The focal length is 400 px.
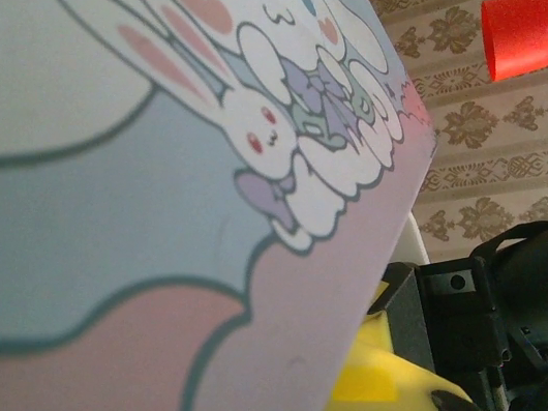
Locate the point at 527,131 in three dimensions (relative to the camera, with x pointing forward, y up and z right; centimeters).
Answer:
(55.9, 10.3, 35.4)

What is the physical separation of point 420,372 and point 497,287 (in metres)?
0.17

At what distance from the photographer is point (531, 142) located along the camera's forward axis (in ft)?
1.83

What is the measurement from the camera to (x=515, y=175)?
0.57 m

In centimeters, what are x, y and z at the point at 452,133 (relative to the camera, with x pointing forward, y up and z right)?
(59.8, 10.8, 26.5)

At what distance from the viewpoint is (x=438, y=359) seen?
0.17 meters

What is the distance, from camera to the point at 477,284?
0.17m

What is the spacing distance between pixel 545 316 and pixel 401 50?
51.8 centimetres

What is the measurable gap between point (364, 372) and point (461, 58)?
0.63 metres

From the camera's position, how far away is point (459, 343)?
0.534 feet

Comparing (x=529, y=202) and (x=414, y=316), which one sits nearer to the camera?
(x=414, y=316)

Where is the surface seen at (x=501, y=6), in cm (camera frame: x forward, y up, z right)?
(39.1, 19.5, 22.4)

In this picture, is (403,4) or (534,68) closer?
(534,68)

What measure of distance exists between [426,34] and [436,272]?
540 millimetres

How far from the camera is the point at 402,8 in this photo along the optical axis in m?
0.62

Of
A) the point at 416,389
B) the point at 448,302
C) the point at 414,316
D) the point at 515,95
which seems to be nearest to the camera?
the point at 416,389

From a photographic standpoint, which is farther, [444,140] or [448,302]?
[444,140]

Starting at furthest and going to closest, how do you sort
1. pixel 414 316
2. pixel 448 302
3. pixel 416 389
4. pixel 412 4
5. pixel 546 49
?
pixel 412 4 > pixel 546 49 > pixel 448 302 > pixel 414 316 > pixel 416 389

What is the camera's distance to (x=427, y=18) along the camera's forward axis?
23.72 inches

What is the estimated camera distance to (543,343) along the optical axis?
204 millimetres

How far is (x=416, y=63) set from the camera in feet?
2.01

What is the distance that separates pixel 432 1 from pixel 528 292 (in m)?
0.54

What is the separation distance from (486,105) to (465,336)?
1.685 feet
